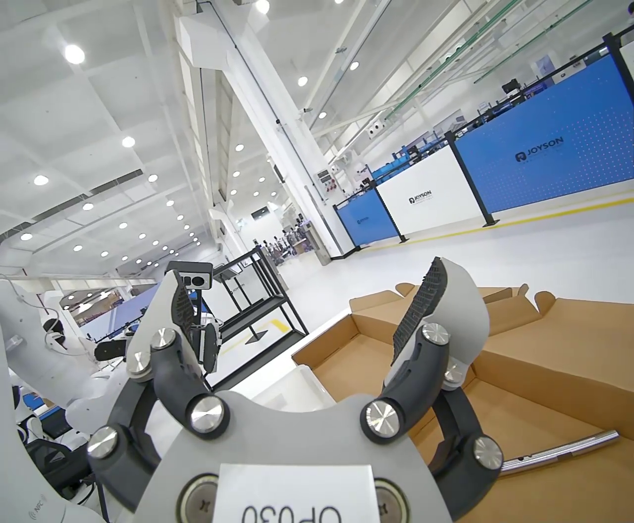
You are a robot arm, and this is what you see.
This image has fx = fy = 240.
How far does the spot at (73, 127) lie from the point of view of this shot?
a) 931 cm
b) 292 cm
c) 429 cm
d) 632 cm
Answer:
b
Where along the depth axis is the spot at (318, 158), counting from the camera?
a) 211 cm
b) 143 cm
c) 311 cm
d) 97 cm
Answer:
c
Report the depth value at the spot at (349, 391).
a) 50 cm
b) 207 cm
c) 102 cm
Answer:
a
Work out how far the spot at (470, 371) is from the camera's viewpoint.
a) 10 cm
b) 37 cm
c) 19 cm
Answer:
b
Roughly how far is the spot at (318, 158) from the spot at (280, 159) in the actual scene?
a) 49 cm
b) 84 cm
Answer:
a
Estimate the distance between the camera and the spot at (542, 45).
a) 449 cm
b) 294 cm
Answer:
b
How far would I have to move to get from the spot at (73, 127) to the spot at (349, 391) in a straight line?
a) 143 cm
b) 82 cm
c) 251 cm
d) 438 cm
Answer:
d
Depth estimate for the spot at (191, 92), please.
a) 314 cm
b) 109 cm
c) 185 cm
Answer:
a
